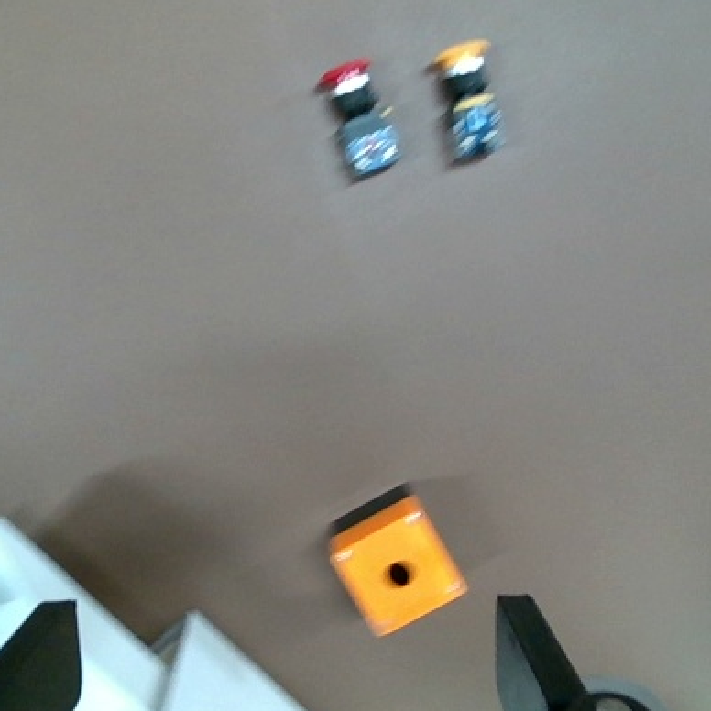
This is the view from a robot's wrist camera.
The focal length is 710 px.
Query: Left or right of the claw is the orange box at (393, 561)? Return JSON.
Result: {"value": "right"}
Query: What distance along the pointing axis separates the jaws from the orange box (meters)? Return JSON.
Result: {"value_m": 0.352}
